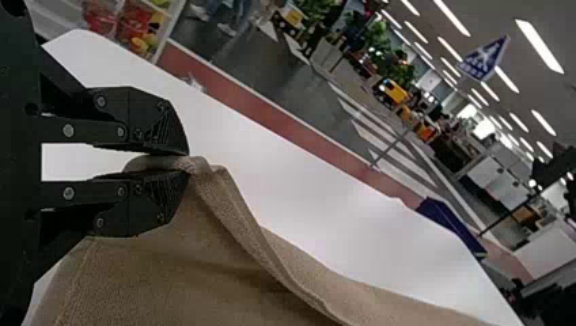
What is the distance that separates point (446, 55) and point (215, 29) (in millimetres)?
4548

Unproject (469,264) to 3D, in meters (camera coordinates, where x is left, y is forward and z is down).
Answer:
(-0.548, 0.882, 0.310)

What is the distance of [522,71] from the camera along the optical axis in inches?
202.96

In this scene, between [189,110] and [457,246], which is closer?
[189,110]

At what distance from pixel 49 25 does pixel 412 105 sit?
20.095 ft

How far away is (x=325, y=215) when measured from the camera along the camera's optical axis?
553 millimetres

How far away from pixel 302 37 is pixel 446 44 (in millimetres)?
3012

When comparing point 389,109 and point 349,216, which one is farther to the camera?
point 389,109

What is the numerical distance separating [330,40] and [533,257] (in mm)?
5625

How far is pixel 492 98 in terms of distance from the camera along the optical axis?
557.8cm

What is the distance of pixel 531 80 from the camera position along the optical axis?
5.151 meters

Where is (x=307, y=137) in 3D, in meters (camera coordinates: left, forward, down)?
(-0.221, 3.343, -0.271)

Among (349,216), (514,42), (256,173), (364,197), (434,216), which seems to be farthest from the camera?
(514,42)

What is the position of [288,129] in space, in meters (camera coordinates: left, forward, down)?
(-0.005, 3.155, -0.343)

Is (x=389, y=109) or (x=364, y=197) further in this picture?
(x=389, y=109)

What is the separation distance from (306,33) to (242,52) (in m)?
3.032

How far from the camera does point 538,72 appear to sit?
5.002 meters

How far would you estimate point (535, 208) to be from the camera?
5.778 meters

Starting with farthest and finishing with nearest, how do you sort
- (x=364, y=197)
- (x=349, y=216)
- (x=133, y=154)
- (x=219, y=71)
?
(x=219, y=71), (x=364, y=197), (x=349, y=216), (x=133, y=154)

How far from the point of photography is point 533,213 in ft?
19.007

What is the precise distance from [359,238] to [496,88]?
21.002ft

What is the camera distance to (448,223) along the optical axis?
7.335 ft

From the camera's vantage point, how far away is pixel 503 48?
115.11 inches
